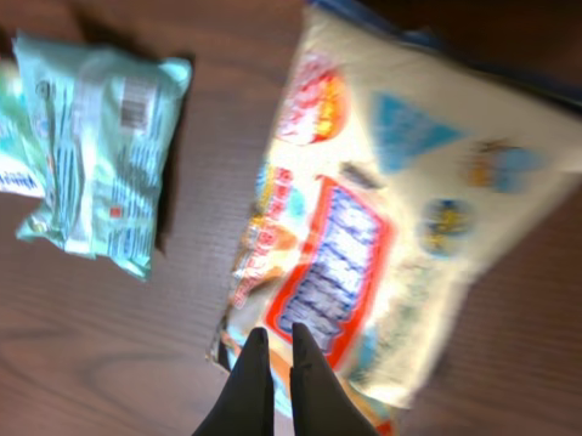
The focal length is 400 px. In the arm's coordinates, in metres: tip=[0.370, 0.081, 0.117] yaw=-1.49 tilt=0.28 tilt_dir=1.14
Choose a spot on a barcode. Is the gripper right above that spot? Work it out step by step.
Barcode: pixel (136, 94)
Spot straight below the gripper: (329, 214)
Offset right in the picture ≈ -0.096 m
Offset up in the picture ≈ 0.062 m
Picture right, in the arm's axes = (cos(yaw), sin(yaw)) = (cos(-1.49), sin(-1.49)) = (0.081, -0.997)
Picture up, in the arm's axes = (-sin(yaw), cos(yaw)) = (0.997, 0.081)
Move = offset right × picture right + offset up × picture up = -0.096 × (0.081, -0.997) + 0.062 × (0.997, 0.081) = (0.054, 0.101) m
Target = tip + move = (0.370, 0.081) + (0.054, 0.101) = (0.424, 0.182) m
Length of the move = √(0.054² + 0.101²) = 0.115 m
Lined up (within 0.02 m)? 0.115 ≥ 0.02, so no
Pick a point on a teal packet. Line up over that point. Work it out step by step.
Teal packet: pixel (105, 96)
Spot straight below the gripper: (329, 214)
Offset right in the picture ≈ -0.107 m
Offset up in the picture ≈ 0.061 m
Picture right, in the arm's axes = (cos(yaw), sin(yaw)) = (cos(-1.49), sin(-1.49)) = (0.081, -0.997)
Picture up, in the arm's axes = (-sin(yaw), cos(yaw)) = (0.997, 0.081)
Move = offset right × picture right + offset up × picture up = -0.107 × (0.081, -0.997) + 0.061 × (0.997, 0.081) = (0.052, 0.112) m
Target = tip + move = (0.370, 0.081) + (0.052, 0.112) = (0.422, 0.193) m
Length of the move = √(0.052² + 0.112²) = 0.123 m
Already lined up (within 0.02 m)? 0.123 ≥ 0.02, so no
